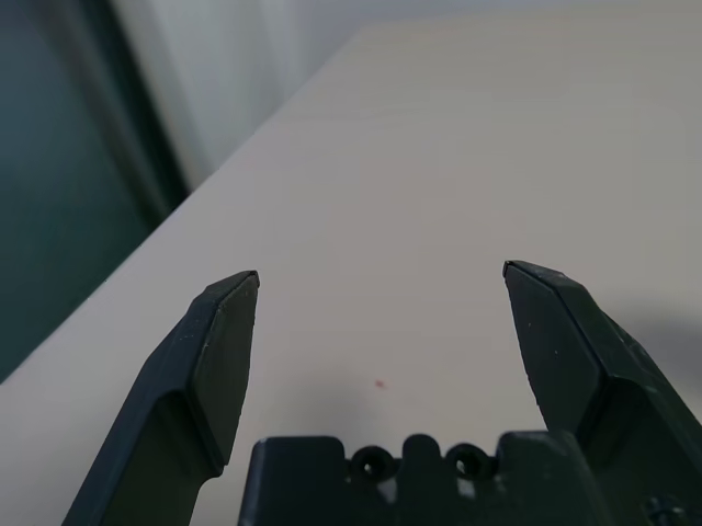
viewer distance to the spot at pixel (173, 347): 0.086 metres
d(the spot at pixel (173, 347), the spot at pixel (160, 363)): 0.004 metres
range the spot at pixel (580, 344) to the spot at pixel (519, 373): 0.133 metres
estimated depth of the spot at pixel (176, 349): 0.085 metres
